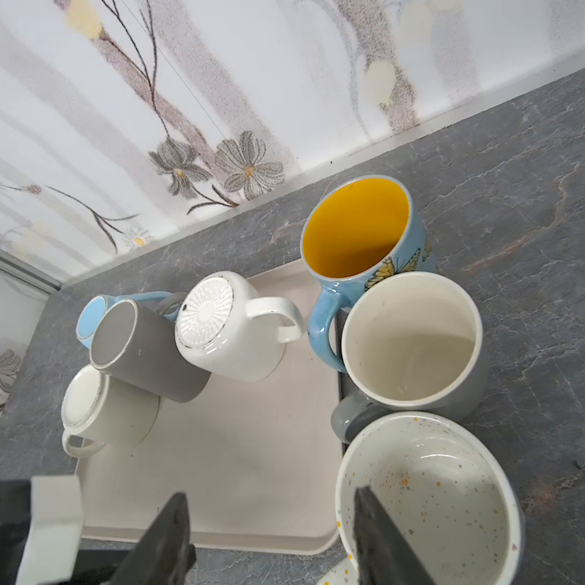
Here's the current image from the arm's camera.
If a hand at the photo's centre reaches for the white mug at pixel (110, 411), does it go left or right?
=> left
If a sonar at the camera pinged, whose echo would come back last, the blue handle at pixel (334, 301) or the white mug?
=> the white mug
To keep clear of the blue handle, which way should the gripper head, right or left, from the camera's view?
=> left
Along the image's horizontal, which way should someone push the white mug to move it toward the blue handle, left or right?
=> right
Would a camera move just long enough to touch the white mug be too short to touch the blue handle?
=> no
